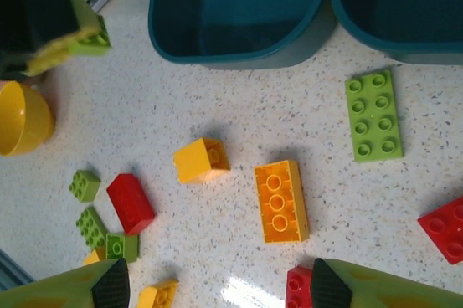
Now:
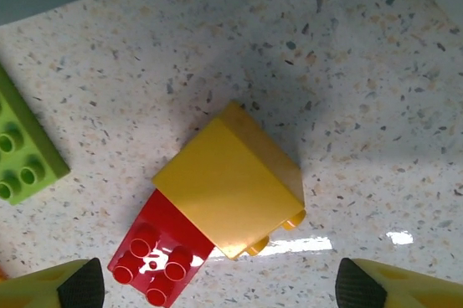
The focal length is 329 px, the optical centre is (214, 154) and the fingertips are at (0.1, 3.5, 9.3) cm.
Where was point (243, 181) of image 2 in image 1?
out of view
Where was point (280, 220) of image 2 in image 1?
out of view
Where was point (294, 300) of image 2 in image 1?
out of view
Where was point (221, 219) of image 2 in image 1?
out of view
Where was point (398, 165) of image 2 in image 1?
out of view
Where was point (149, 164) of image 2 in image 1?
out of view
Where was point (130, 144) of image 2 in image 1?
[462, 154]
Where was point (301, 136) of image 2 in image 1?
out of view
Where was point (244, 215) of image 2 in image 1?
out of view
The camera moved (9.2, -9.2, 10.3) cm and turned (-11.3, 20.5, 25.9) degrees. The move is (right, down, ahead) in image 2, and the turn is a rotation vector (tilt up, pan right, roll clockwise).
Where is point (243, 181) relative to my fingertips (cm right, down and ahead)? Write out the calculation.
Same point in image 1: out of view, so can't triangulate
Depth by eye ≈ 9.9 cm
Right of the camera = (x - centre x) · depth / focal length = (243 - 214) · 9.9 / 329 = 0.9 cm
Down from the camera = (y - centre y) · depth / focal length = (181 - 154) · 9.9 / 329 = 0.8 cm
From the fingertips = (right, down, depth) - fingertips = (0.9, 0.8, 9.9) - (0.1, 3.5, 9.3) = (0.8, -2.7, 0.6) cm
Is that point where the fingertips would close? no
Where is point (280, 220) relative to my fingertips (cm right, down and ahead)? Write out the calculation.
Same point in image 1: out of view, so can't triangulate
Depth by eye ≈ 10.0 cm
Right of the camera = (x - centre x) · depth / focal length = (280 - 214) · 10.0 / 329 = 2.0 cm
Down from the camera = (y - centre y) · depth / focal length = (220 - 154) · 10.0 / 329 = 2.0 cm
From the fingertips = (right, down, depth) - fingertips = (2.0, 2.0, 10.0) - (0.1, 3.5, 9.3) = (1.9, -1.5, 0.7) cm
Is that point where the fingertips would close? maybe
